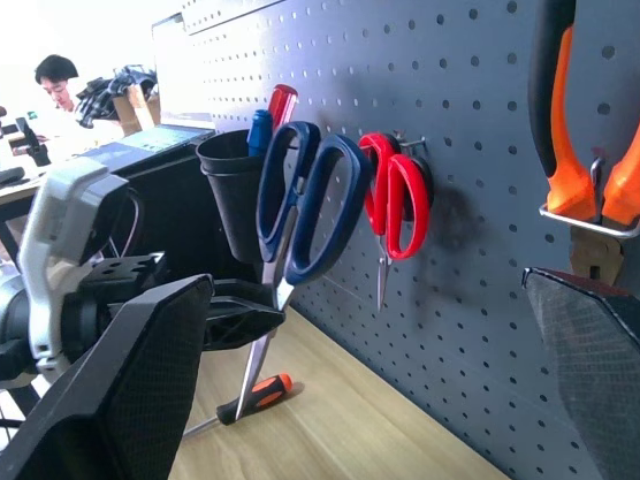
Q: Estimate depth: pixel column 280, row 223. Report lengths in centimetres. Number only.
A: 25.2
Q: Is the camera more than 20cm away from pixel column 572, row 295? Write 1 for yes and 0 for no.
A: 0
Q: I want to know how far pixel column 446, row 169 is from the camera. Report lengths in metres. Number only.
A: 0.296
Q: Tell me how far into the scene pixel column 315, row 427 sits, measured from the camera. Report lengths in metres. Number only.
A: 0.452
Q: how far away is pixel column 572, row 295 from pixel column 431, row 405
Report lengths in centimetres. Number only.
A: 38.8
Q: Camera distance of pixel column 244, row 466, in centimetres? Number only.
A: 42.6
